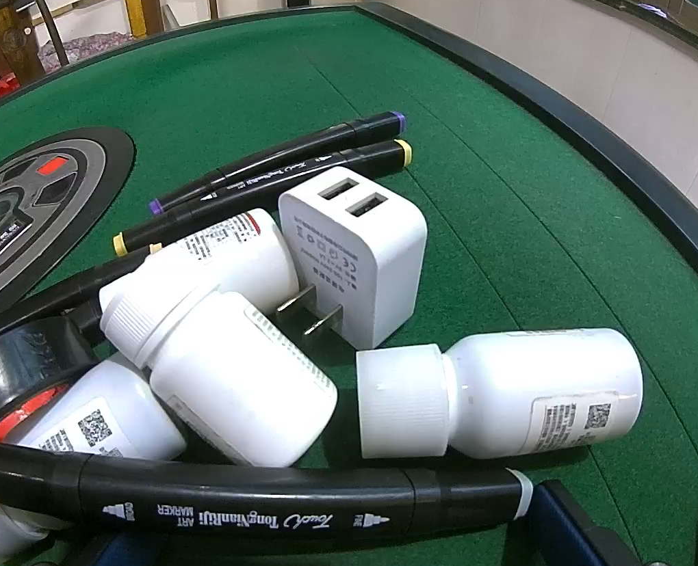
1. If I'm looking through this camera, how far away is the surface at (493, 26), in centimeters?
Depth: 110 cm.
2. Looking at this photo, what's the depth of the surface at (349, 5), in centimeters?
53 cm, roughly.
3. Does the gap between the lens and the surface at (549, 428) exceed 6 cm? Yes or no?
Yes.
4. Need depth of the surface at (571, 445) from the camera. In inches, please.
About 4 in.
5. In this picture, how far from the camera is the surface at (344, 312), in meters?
Somewhere near 0.12 m.
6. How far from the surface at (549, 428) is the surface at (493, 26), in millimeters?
About 1395 mm, straight-line.
